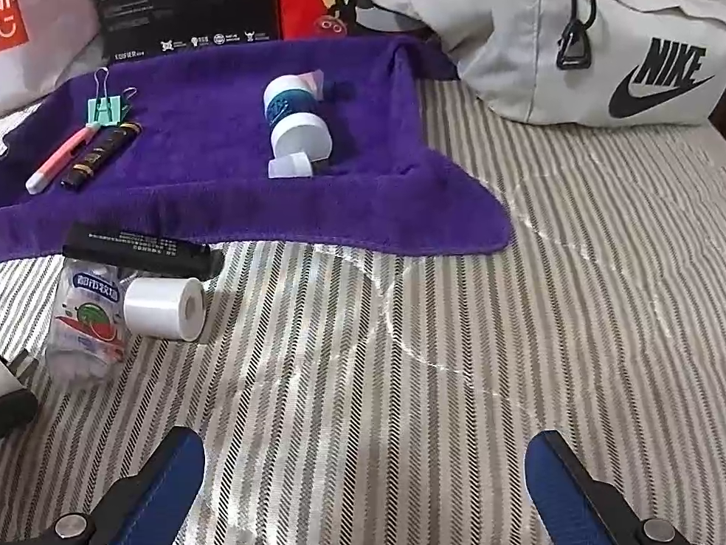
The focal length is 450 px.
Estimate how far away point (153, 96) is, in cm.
34.7
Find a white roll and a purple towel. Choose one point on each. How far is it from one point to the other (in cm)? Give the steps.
White roll: pixel (157, 306), depth ≈ 18.7 cm
Purple towel: pixel (202, 100), depth ≈ 33.9 cm
Gap in the image plane ≈ 18.3 cm
Depth gap = 33.9 - 18.7 = 15.2 cm
Total distance = √(gap in the image plane² + depth gap²) = √(18.3² + 15.2²) = 23.8 cm
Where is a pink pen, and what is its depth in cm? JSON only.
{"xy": [54, 163], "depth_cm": 28.4}
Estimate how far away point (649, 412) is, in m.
0.178
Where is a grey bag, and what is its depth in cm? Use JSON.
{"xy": [567, 13], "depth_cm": 23.4}
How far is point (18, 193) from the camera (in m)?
0.277
